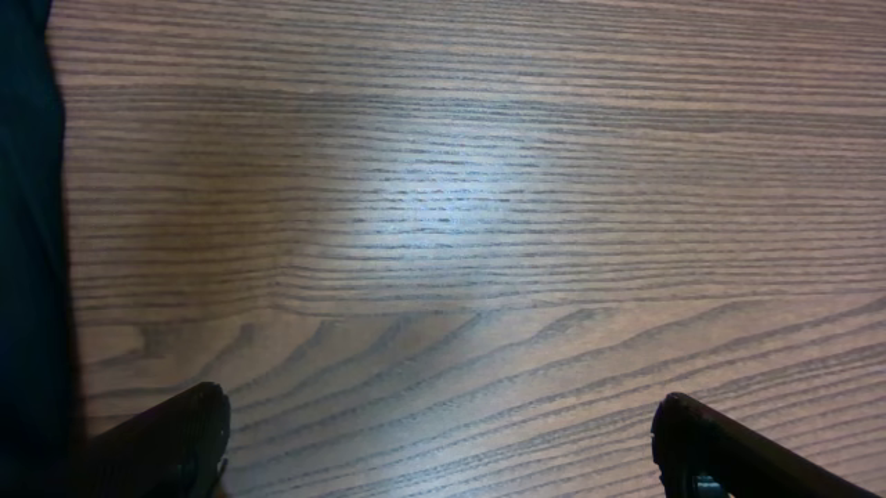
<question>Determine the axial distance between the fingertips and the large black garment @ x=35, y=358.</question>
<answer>Around 0.048 metres forward.</answer>
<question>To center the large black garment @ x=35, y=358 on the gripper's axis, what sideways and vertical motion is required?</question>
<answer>The gripper should go 0.138 metres to the left and 0.027 metres down.</answer>
